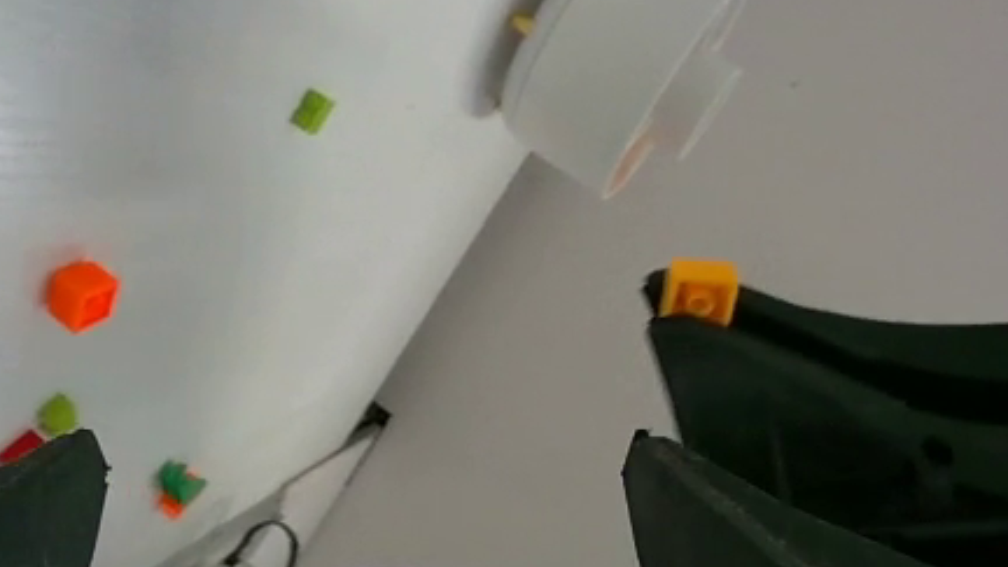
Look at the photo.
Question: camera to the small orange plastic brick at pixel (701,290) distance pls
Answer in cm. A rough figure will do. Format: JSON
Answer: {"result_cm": 24}

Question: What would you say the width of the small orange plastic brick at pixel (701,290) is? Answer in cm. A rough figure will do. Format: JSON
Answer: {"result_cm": 2}

